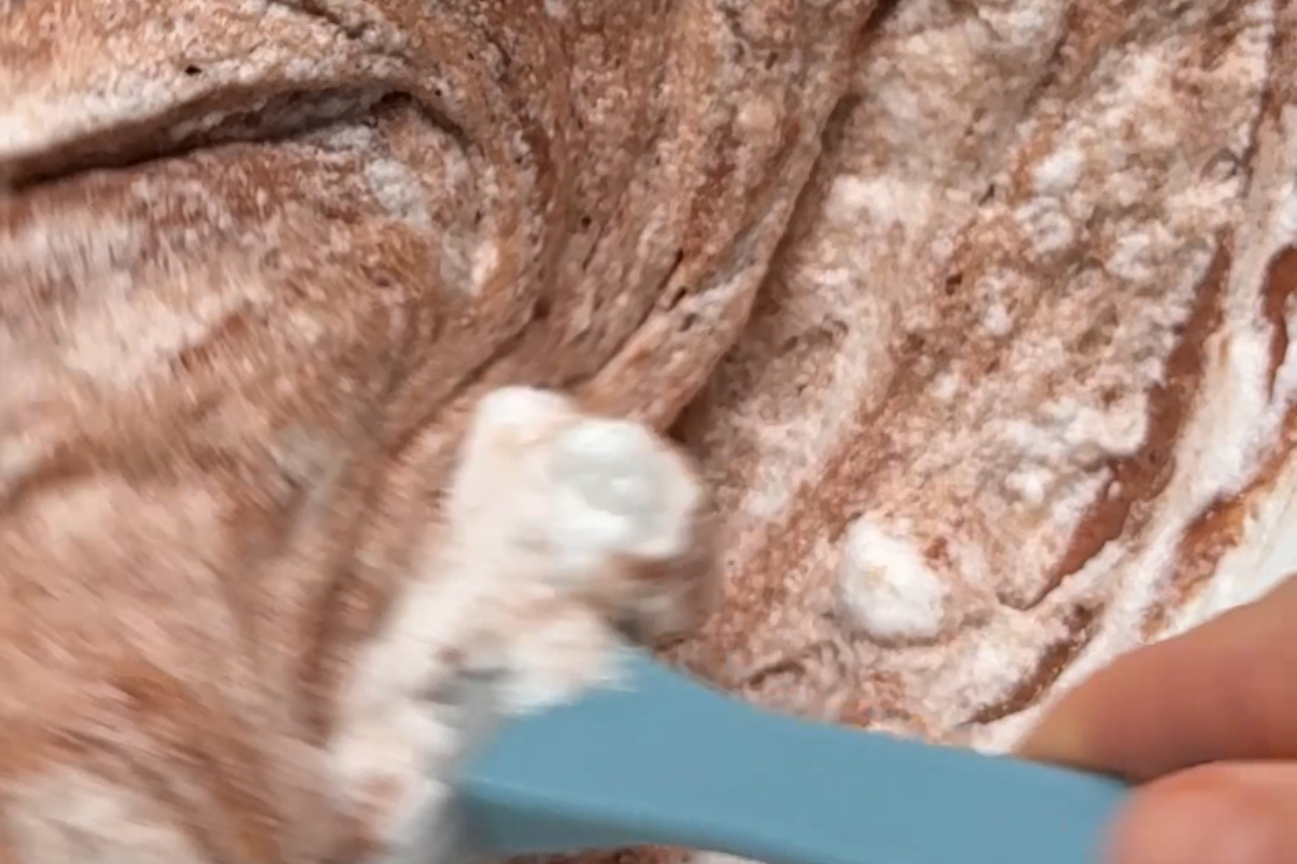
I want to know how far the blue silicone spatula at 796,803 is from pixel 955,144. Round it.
Approx. 8 centimeters.
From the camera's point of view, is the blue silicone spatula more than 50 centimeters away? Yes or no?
No.
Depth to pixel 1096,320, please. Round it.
Approx. 37 centimeters.
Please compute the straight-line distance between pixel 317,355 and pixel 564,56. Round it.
Approx. 4 centimeters.
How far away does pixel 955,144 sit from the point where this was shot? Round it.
Approx. 37 centimeters.
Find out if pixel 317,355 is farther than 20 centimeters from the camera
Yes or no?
Yes.
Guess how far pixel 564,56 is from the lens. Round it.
Approx. 37 centimeters.
